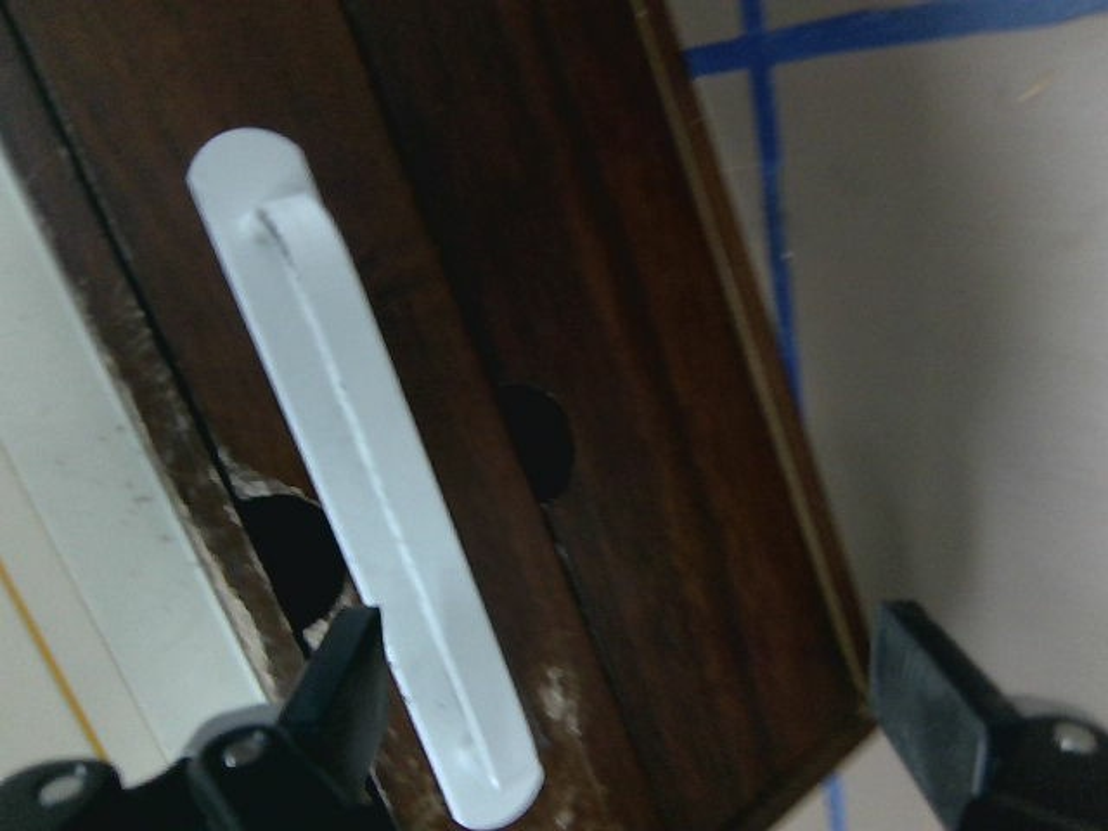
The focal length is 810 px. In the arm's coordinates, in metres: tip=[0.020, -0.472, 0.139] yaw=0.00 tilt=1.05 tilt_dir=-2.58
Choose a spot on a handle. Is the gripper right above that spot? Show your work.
Handle: at (279, 243)
Going straight down, the gripper lands at: (1062, 356)
Offset right in the image ≈ -0.101 m
Offset up in the image ≈ 0.044 m
Image right, in the arm's axes = (cos(yaw), sin(yaw)) = (cos(0.00), sin(0.00)) = (1.000, 0.000)
Image up, in the arm's axes = (-sin(yaw), cos(yaw)) = (0.000, 1.000)
Move = offset right * image right + offset up * image up = -0.101 * (1.000, 0.000) + 0.044 * (0.000, 1.000) = (-0.101, 0.044) m
New position = tip + move = (0.020, -0.472) + (-0.101, 0.044) = (-0.081, -0.428) m
Distance to move = sqrt((-0.101)^2 + 0.044^2) = 0.110 m
Lined up (within 0.02 m)? 0.110 >= 0.02, so no
